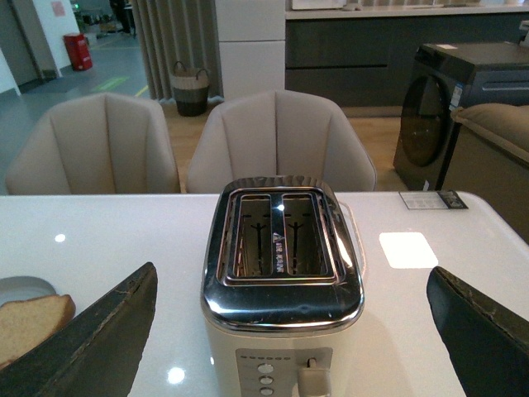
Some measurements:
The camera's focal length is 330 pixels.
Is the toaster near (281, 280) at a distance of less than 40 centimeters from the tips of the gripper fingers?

Yes

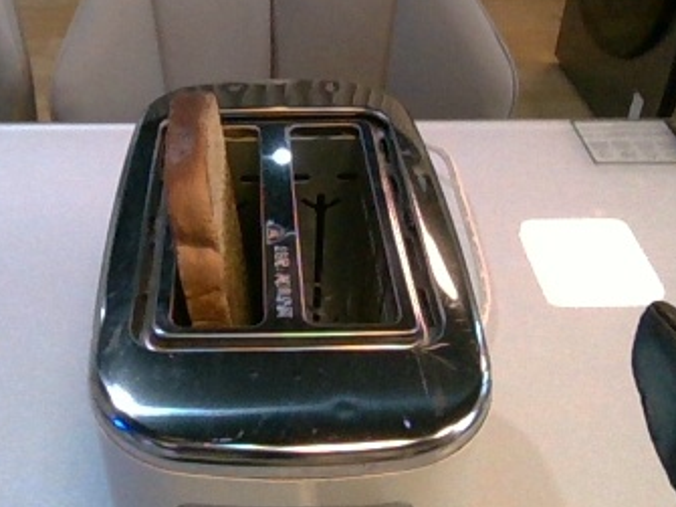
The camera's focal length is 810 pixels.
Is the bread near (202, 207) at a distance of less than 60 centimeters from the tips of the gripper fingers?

Yes

